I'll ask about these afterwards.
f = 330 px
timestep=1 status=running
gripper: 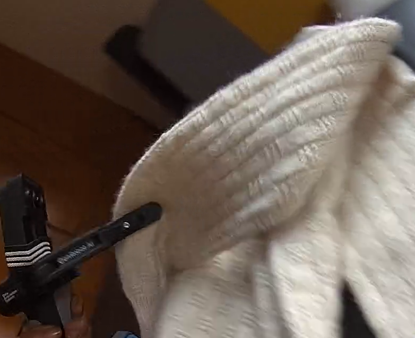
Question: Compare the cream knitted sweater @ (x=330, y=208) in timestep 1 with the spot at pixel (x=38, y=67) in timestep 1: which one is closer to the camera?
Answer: cream knitted sweater @ (x=330, y=208) in timestep 1

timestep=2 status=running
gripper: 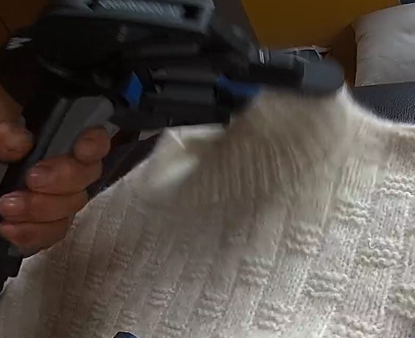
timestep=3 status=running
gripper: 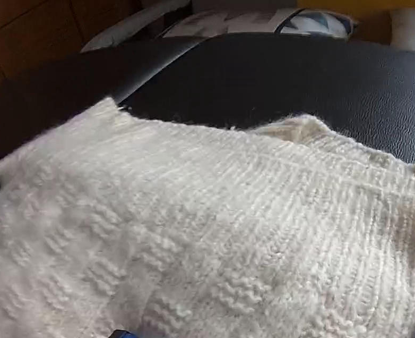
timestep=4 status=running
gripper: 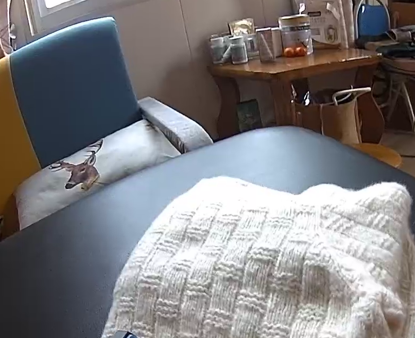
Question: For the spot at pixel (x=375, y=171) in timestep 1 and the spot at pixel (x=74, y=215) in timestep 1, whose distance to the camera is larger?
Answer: spot at pixel (x=74, y=215) in timestep 1

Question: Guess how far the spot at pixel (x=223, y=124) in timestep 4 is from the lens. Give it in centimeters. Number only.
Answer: 152.3

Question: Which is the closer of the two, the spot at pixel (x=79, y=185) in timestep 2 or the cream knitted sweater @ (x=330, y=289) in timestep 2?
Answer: cream knitted sweater @ (x=330, y=289) in timestep 2

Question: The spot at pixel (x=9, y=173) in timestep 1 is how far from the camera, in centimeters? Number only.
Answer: 133.7

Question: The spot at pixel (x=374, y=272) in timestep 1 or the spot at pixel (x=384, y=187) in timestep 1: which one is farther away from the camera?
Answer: spot at pixel (x=384, y=187) in timestep 1

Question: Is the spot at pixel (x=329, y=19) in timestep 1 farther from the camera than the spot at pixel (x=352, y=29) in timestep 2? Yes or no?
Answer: yes

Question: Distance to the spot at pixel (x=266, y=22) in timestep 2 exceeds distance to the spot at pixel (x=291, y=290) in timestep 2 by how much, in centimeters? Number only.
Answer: 64.1

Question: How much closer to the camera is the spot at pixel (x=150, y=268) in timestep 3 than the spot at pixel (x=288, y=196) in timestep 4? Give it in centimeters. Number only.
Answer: 15.3

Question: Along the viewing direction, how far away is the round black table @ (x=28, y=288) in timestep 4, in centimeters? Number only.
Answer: 40.2

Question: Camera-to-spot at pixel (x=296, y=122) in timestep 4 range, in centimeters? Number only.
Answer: 113.1

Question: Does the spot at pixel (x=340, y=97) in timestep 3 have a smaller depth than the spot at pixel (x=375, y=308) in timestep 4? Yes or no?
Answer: no

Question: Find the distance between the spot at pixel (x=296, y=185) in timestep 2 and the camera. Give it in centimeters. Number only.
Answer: 17.2

